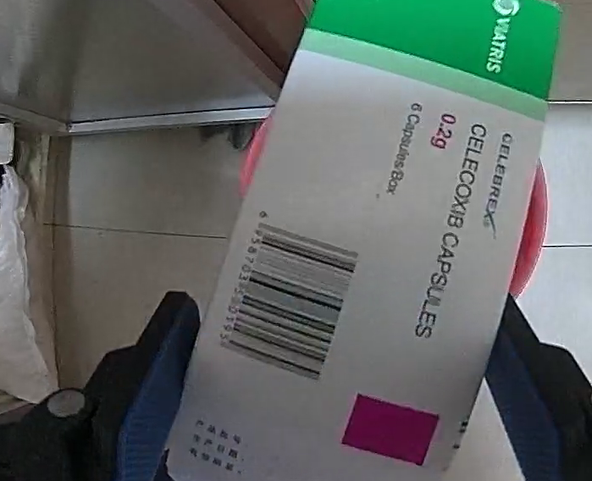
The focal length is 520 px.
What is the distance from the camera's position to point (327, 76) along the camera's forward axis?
0.303ft

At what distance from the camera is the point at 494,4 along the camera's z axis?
0.091 meters

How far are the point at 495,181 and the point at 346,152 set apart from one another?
1.07 inches

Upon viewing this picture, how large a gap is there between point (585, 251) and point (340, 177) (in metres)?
0.507

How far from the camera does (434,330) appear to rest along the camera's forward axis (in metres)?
0.086

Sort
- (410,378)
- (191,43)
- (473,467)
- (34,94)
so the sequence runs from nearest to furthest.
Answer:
(410,378) < (191,43) < (34,94) < (473,467)

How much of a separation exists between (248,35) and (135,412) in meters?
0.289

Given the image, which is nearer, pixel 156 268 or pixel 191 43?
pixel 191 43

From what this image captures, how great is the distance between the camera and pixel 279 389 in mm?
87

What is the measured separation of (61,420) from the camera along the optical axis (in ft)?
0.225

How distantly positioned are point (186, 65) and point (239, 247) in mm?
319

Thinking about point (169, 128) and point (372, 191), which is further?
point (169, 128)

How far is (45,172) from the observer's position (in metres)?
0.585

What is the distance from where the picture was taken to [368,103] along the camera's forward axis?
0.300ft

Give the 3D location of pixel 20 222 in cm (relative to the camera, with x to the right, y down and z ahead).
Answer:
(-32.5, -1.2, 55.2)

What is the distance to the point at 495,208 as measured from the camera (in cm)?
8.7

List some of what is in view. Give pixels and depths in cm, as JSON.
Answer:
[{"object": "medicine box", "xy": [378, 265], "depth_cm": 8.8}]

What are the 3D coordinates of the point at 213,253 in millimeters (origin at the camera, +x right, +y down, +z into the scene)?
(-96, 16, 601)
